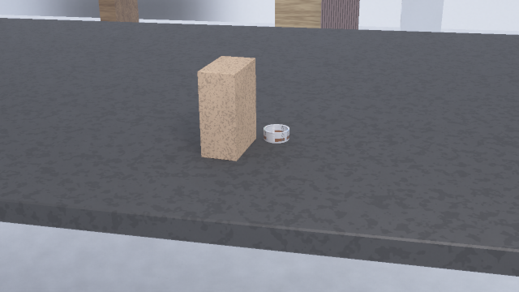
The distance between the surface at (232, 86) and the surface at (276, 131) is 14.5 cm.
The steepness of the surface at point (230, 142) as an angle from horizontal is 90 deg.
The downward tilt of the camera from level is 22 deg.
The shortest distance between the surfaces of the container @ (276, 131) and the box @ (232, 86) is 1.0 cm.
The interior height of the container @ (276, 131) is 1.1 cm.
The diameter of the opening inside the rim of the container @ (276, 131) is 3.1 cm.
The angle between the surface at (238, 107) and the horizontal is 90 deg.
